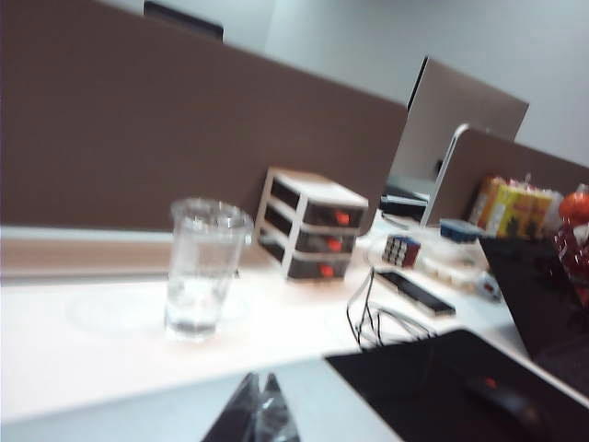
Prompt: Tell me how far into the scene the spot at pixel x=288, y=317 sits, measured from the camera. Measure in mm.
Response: 610 mm.

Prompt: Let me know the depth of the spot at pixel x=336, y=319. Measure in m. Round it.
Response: 0.64 m or so.

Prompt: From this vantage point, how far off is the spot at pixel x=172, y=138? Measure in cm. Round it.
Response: About 67 cm from the camera.

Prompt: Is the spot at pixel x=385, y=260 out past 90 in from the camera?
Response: No

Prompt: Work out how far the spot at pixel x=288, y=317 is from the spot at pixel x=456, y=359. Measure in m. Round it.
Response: I get 0.25 m.

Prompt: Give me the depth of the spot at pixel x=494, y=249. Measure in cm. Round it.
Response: Roughly 78 cm from the viewpoint.

